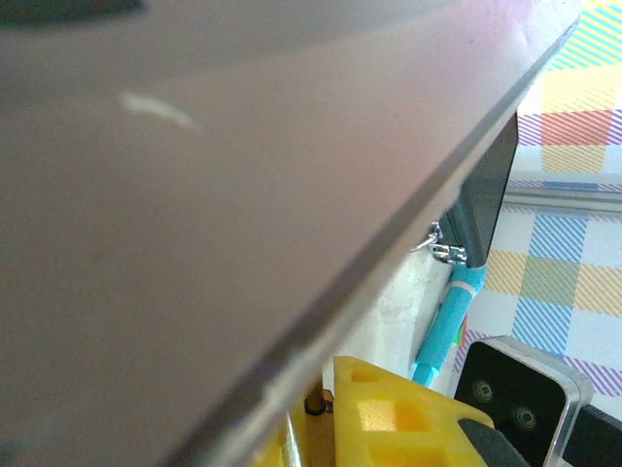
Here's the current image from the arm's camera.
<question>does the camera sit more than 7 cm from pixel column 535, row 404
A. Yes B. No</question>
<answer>A. Yes</answer>
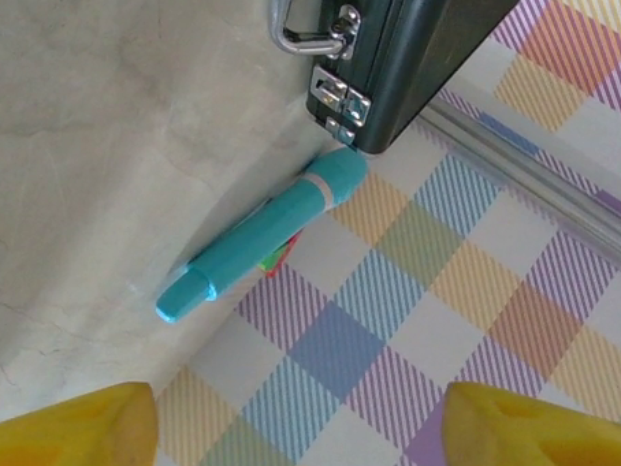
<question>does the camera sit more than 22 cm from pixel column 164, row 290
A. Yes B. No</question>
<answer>A. Yes</answer>
